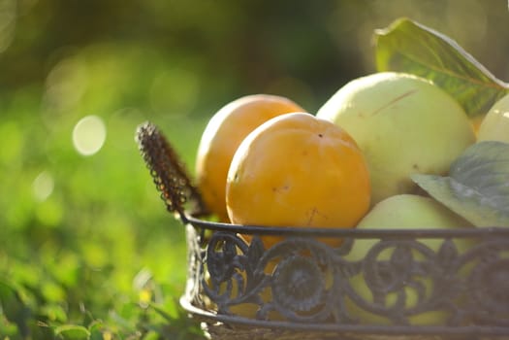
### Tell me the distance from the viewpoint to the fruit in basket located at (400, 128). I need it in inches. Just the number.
24.8

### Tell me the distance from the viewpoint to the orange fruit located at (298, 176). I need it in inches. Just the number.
22.7

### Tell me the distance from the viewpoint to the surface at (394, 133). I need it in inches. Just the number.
24.7

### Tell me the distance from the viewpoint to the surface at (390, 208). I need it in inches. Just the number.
23.3

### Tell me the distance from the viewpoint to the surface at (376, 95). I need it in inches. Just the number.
25.3

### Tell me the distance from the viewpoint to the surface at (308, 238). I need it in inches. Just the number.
21.6

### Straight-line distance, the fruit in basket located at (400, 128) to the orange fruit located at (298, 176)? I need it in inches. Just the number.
3.1

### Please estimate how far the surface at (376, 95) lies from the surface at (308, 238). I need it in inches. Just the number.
4.9

